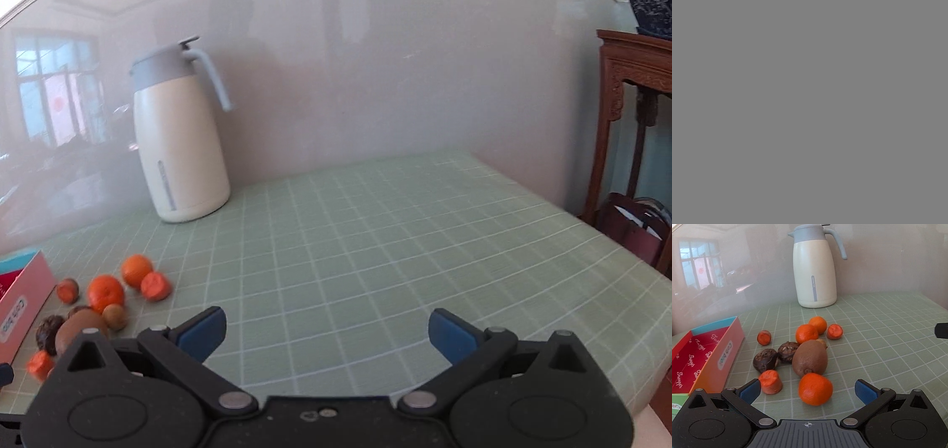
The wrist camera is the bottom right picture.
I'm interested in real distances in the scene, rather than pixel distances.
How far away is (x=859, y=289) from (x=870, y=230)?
10.41 inches

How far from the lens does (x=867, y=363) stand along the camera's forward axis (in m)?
0.209

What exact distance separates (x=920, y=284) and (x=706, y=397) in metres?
0.846

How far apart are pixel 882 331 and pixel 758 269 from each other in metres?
0.459

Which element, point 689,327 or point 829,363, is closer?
point 829,363

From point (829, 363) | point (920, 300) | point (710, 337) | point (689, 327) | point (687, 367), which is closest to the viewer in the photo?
point (829, 363)

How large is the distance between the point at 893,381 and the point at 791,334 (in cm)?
22.7

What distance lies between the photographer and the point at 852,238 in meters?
0.440

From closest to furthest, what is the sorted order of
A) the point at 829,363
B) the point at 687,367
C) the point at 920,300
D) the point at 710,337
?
1. the point at 829,363
2. the point at 687,367
3. the point at 710,337
4. the point at 920,300

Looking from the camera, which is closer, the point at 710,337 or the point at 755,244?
the point at 710,337

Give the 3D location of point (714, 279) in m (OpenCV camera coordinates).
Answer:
(-0.380, -0.236, 0.455)

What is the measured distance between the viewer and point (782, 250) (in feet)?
1.465

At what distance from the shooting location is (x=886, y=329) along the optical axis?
287 mm

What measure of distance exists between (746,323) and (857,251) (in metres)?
0.478

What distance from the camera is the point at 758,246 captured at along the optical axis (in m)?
0.426

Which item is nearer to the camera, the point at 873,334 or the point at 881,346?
the point at 881,346

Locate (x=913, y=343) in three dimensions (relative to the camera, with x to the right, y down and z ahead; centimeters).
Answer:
(20.6, 1.1, 23.2)

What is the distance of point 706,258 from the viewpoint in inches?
15.86

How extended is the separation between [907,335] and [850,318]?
149 mm

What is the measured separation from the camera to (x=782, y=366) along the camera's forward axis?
9.03 inches

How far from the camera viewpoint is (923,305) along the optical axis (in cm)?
39.3

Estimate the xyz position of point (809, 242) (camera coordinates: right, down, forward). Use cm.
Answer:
(-0.1, -26.2, 34.4)

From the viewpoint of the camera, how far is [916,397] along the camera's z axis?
7.0cm
